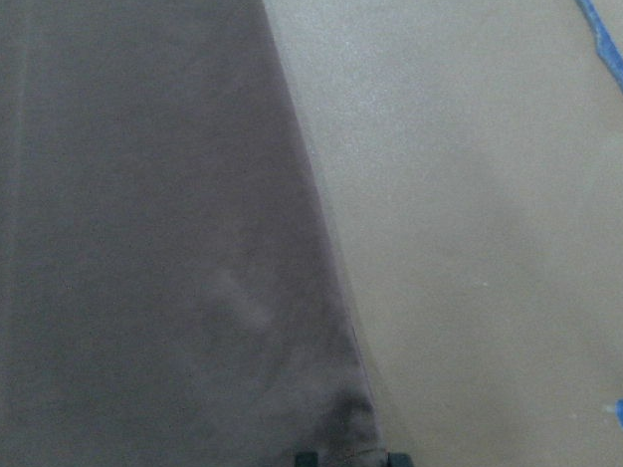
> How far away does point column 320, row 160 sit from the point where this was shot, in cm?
20.0 centimetres
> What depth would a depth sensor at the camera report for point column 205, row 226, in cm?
19.2 centimetres
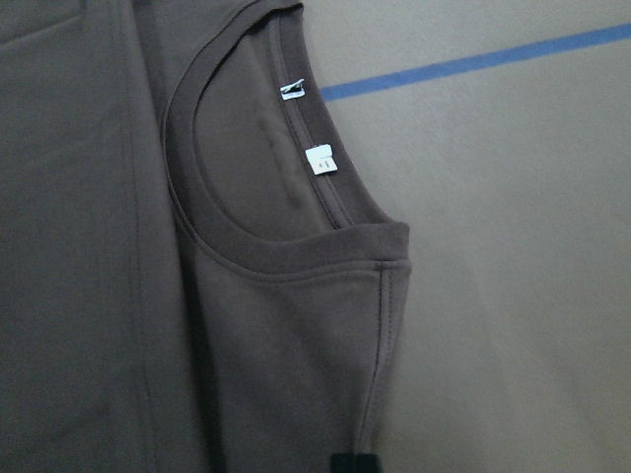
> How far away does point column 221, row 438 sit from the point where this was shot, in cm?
20.4 centimetres
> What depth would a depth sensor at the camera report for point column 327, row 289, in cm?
21.2 centimetres
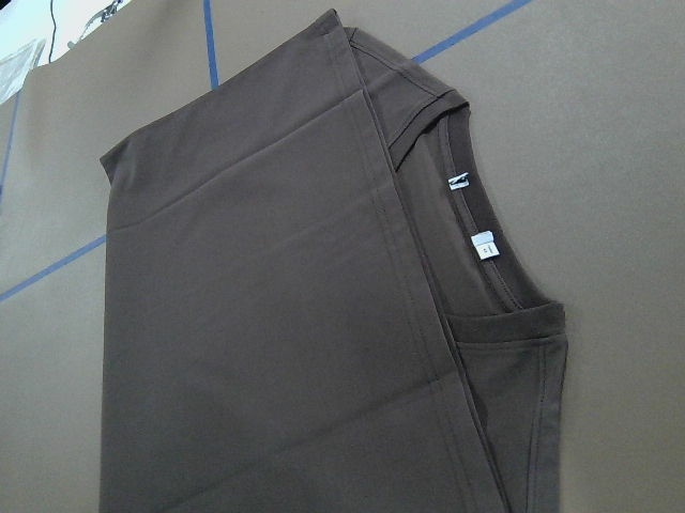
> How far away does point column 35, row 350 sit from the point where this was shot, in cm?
52.7 centimetres
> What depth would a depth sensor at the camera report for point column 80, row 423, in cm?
45.2 centimetres
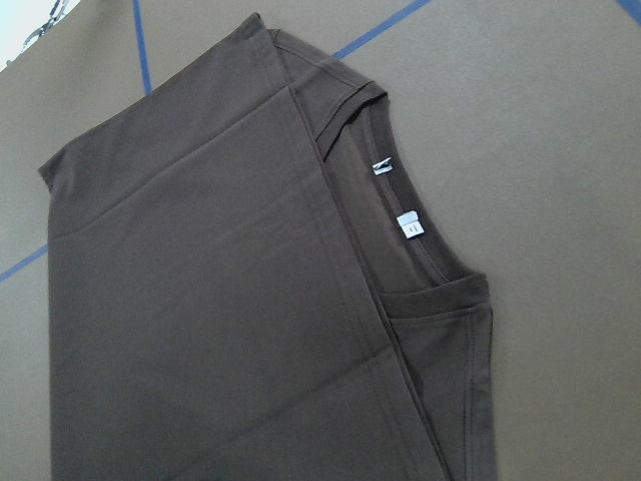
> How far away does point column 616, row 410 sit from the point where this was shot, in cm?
23.4 centimetres
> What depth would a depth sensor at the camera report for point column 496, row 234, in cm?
29.3 centimetres
